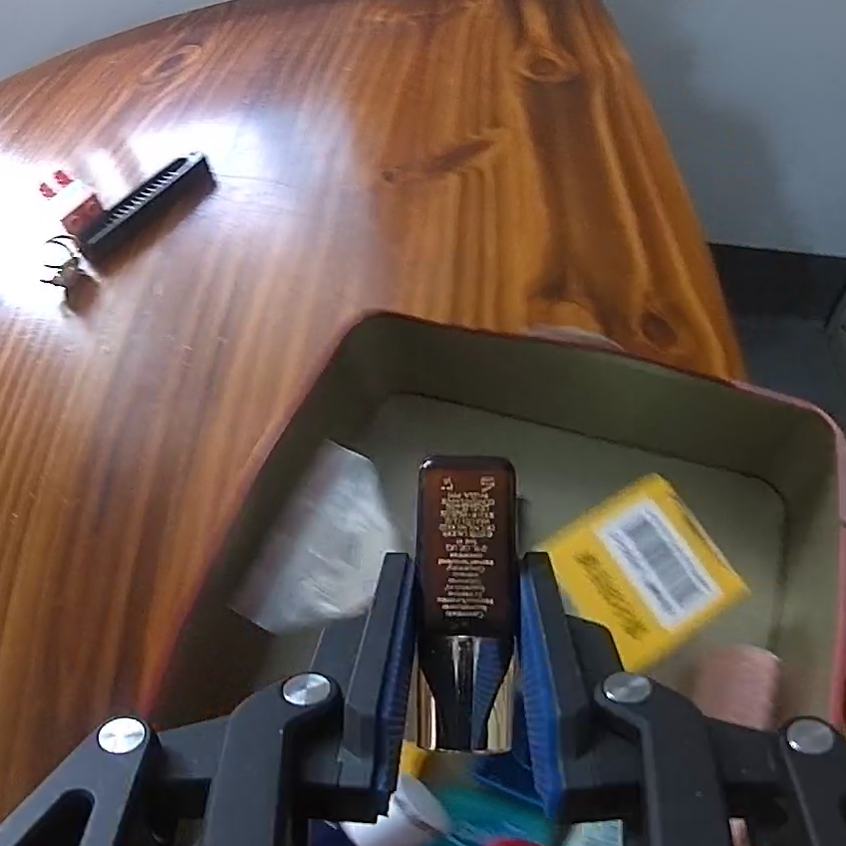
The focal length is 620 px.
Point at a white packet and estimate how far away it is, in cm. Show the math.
Pixel: (316, 569)
Opposite edges: (285, 630), (374, 469)
Apparent size = √((374 − 285)² + (630 − 469)²) = 184 px
Real size ≈ 5.5 cm
Distance = focal length × real size ÷ apparent size = 620 × 5.5 ÷ 184 = 18.5 cm
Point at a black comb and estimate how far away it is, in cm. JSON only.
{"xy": [183, 173], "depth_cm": 35.1}
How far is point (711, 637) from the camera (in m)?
0.196
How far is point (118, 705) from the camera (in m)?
0.196
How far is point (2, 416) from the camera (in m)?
0.278
